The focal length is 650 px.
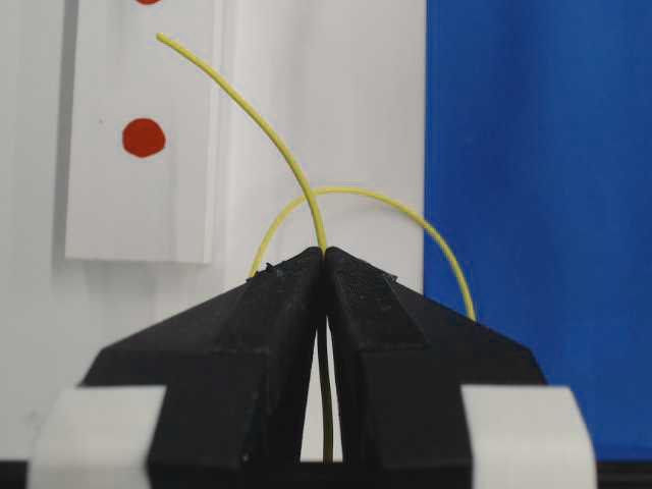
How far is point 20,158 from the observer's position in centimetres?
26.6

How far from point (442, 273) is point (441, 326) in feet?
0.60

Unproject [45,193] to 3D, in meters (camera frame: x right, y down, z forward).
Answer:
(-0.111, -0.019, 0.266)

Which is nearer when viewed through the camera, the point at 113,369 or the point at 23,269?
the point at 113,369

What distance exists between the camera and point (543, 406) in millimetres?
66

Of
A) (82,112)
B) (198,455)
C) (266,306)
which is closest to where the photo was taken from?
(198,455)

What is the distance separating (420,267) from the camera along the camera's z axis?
267mm

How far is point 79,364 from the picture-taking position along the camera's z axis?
26.2 cm

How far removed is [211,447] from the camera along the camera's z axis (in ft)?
0.20

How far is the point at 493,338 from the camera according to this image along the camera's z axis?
83 millimetres

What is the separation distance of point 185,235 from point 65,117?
75 mm

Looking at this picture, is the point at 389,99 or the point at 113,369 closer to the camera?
the point at 113,369

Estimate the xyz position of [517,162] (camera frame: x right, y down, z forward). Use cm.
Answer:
(8.4, -3.2, 27.0)

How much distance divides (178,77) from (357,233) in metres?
0.09

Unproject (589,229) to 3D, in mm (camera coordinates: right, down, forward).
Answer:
(114, -4, 268)

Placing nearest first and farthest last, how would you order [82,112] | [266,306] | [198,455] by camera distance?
[198,455] < [266,306] < [82,112]

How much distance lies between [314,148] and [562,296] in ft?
0.39

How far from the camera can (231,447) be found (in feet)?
0.20

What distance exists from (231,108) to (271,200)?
41 mm

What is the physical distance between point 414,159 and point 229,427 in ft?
0.71

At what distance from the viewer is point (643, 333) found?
0.27 metres

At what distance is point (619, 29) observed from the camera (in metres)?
0.27

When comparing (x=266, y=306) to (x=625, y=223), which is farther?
(x=625, y=223)
